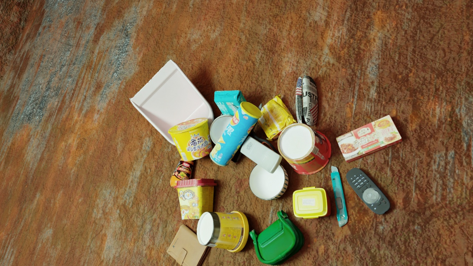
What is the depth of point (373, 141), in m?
0.906
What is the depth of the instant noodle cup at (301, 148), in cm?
96.2
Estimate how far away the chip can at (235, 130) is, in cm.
103.8
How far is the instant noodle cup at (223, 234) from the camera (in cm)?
98.5
